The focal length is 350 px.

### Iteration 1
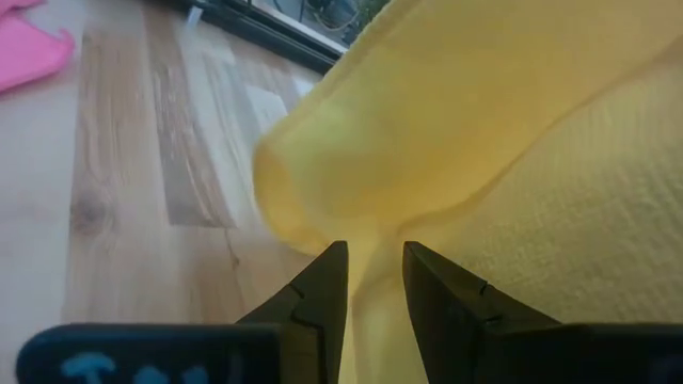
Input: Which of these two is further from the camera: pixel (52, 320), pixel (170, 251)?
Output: pixel (170, 251)

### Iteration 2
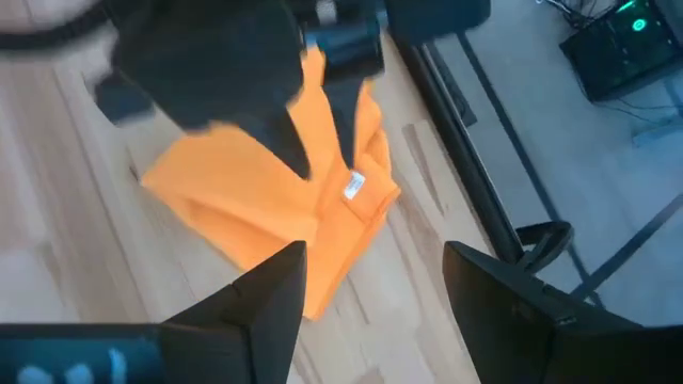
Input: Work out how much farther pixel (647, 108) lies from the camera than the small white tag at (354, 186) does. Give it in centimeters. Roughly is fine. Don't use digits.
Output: one hundred ninety-nine centimetres

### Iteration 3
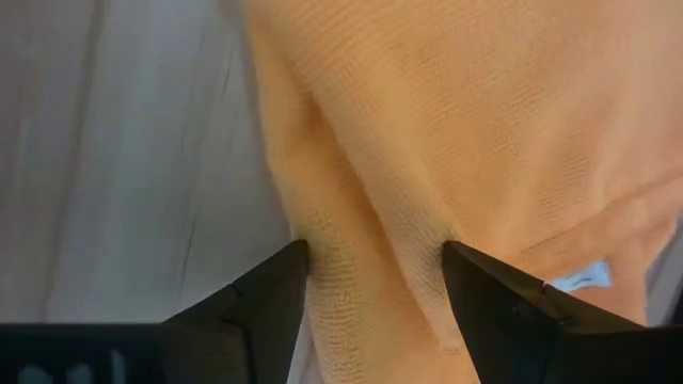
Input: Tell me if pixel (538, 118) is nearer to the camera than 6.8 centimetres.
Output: no
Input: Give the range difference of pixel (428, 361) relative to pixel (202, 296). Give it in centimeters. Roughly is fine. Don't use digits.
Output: three centimetres
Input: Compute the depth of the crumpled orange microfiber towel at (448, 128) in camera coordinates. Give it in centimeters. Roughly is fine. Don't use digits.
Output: twelve centimetres
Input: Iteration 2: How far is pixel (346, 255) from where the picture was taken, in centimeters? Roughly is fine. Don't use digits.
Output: twenty-eight centimetres
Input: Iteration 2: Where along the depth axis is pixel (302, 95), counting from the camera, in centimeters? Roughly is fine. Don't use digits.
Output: thirty-one centimetres
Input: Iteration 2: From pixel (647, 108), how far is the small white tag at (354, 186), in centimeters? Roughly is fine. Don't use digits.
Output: two hundred eighty-nine centimetres
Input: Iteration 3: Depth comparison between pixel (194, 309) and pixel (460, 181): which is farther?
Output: pixel (460, 181)
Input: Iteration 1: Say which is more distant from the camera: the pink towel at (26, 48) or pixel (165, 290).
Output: the pink towel at (26, 48)
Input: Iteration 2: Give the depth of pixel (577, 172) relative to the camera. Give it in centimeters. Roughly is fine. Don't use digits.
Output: one hundred ninety-six centimetres
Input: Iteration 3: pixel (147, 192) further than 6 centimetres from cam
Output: yes
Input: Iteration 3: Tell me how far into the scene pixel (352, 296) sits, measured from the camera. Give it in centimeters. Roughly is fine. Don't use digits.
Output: eleven centimetres
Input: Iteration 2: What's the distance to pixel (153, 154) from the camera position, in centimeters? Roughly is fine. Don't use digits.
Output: twenty-six centimetres
